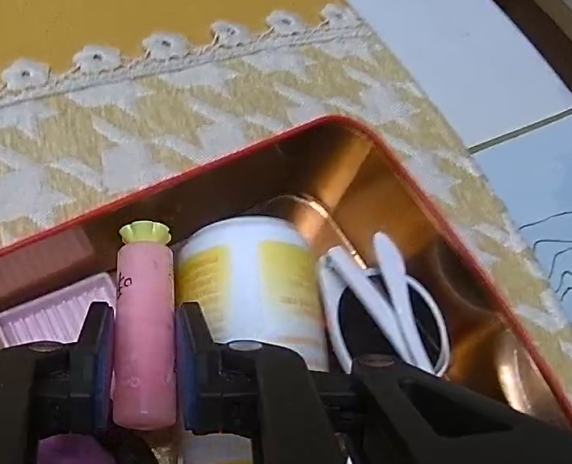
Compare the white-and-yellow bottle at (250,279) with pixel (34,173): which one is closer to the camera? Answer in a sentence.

Of the white-and-yellow bottle at (250,279) and pixel (34,173), the one in front from the camera's view is the white-and-yellow bottle at (250,279).

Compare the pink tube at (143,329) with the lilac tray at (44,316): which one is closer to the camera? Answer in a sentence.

Of the pink tube at (143,329) and the lilac tray at (44,316), the one in front from the camera's view is the pink tube.

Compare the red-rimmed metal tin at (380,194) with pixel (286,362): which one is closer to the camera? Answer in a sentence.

Of the red-rimmed metal tin at (380,194) and pixel (286,362), the one in front from the camera's view is pixel (286,362).

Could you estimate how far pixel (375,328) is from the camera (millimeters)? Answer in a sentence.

In this image, the depth of pixel (375,328) is roughly 191 millimeters.

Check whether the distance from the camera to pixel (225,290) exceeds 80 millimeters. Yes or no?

yes

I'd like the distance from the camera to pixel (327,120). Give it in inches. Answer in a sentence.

The camera is separated from pixel (327,120) by 7.9 inches.

